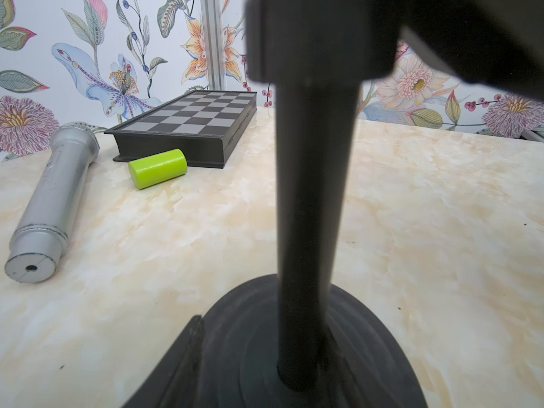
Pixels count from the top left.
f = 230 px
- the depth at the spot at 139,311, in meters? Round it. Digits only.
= 0.14
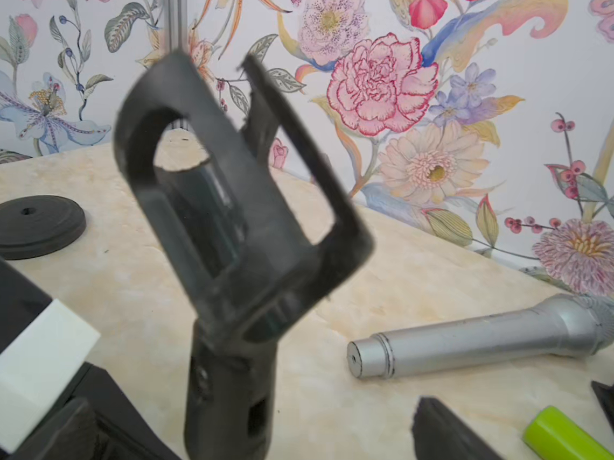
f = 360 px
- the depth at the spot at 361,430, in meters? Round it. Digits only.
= 0.26
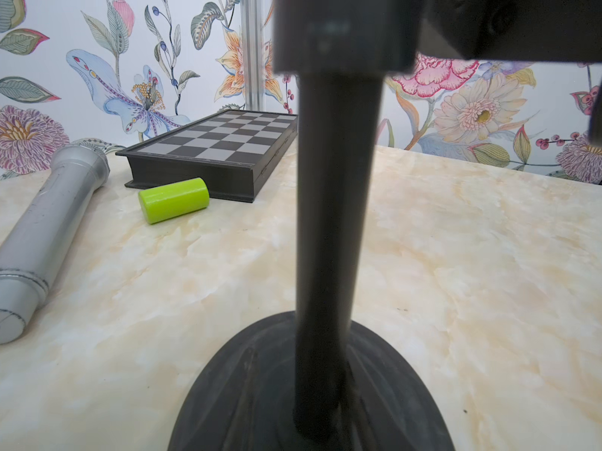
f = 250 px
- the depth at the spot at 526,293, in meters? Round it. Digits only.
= 0.19
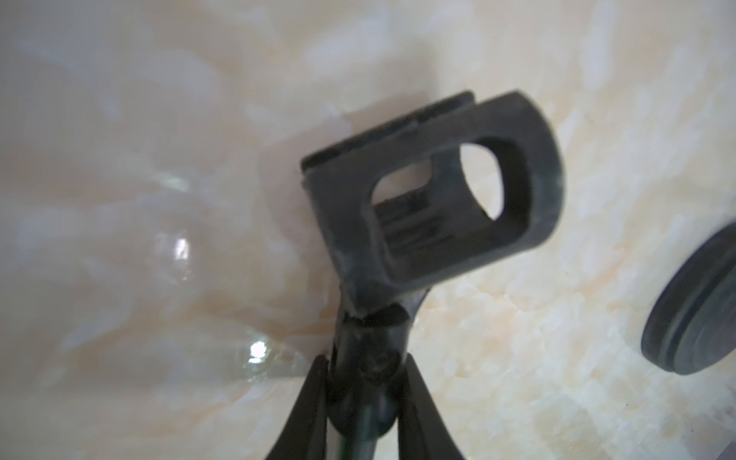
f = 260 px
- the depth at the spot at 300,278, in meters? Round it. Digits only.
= 0.08
